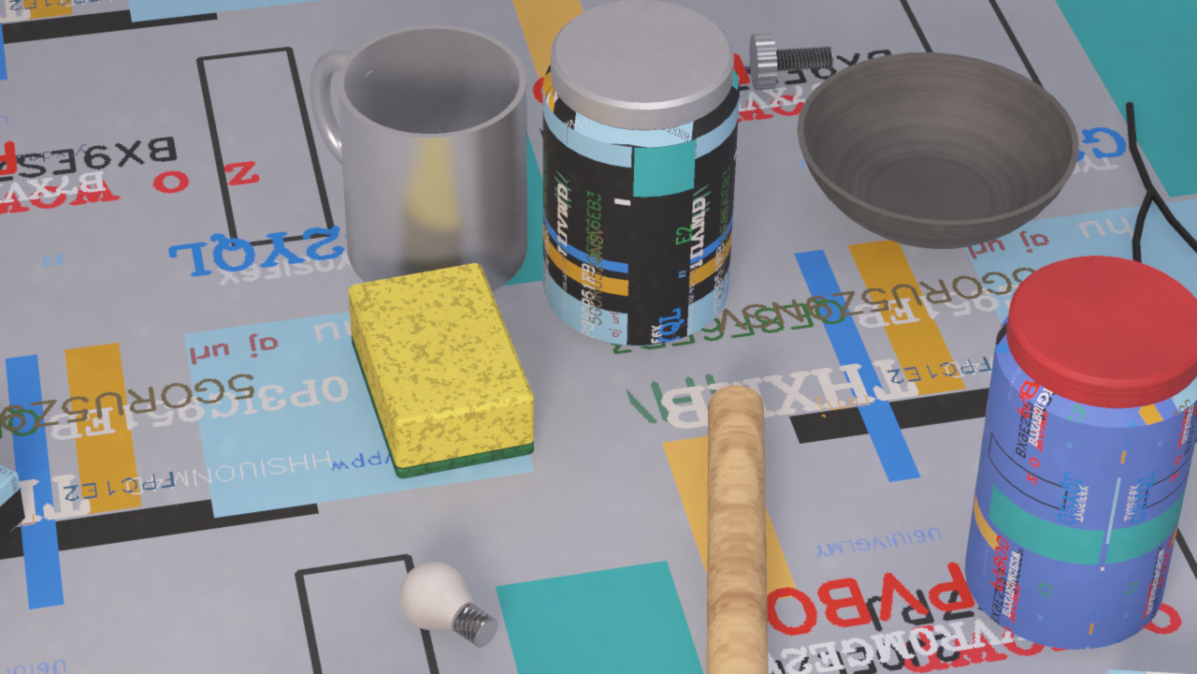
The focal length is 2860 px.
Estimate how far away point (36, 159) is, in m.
1.425
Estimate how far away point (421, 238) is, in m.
1.320
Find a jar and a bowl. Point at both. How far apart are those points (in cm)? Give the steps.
Jar: at (1085, 452), depth ≈ 110.7 cm
Bowl: at (937, 147), depth ≈ 143.2 cm
Offset across the image ≈ 14.1 cm
Depth offset = 143.2 - 110.7 = 32.5 cm
Distance = √(offset across the image² + depth offset²) = √(14.1² + 32.5²) = 35.4 cm
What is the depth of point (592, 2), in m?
1.532
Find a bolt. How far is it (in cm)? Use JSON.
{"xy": [782, 60], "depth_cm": 146.6}
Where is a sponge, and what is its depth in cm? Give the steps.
Position in the image: (440, 371)
Edge pixels: (366, 384), (517, 355)
Span in the image = √((517 - 366)² + (384 - 355)²) = 154 px
Physical span ≈ 6.9 cm
Depth = focal length × physical span / span in the image = 2860 × 6.9 / 154 = 128.1 cm
